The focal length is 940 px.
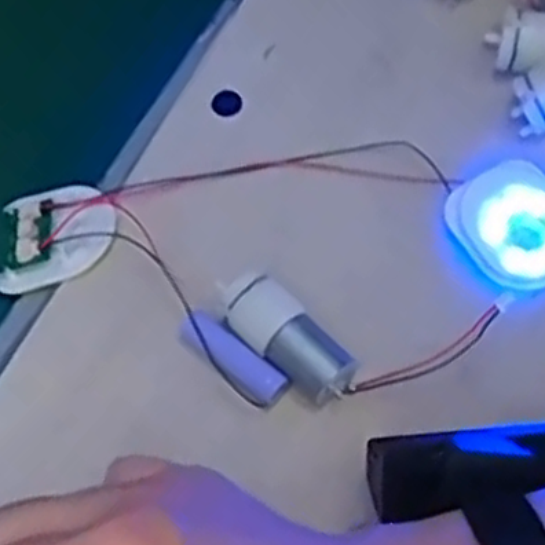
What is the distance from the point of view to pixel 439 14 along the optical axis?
45.3cm

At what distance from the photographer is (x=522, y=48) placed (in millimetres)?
421

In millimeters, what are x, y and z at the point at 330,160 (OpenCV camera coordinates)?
(26, -49, 422)

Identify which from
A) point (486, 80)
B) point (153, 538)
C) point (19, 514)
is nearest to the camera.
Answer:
point (153, 538)

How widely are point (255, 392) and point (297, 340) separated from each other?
27mm

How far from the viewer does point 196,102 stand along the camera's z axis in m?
0.45

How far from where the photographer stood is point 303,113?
1.436 feet

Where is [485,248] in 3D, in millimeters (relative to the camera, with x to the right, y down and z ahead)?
(90, -10, 396)

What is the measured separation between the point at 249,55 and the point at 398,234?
0.393ft

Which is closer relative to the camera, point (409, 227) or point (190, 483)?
point (190, 483)

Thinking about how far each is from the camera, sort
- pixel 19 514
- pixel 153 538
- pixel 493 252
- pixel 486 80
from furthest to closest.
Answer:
pixel 486 80, pixel 493 252, pixel 19 514, pixel 153 538

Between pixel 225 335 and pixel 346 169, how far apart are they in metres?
0.09

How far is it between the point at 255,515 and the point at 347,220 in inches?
6.38

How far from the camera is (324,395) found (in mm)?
372

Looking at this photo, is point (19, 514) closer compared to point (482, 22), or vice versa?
point (19, 514)

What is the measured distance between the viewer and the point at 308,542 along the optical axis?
281mm

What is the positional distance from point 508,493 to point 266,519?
0.08 metres

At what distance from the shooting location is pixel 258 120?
43.9 centimetres

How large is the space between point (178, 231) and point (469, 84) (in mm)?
150

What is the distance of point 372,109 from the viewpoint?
16.94 inches

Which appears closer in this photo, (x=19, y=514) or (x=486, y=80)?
(x=19, y=514)

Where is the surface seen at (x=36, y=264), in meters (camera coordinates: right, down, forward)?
(-0.100, -0.002, 0.416)

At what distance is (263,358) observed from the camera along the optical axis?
383 millimetres
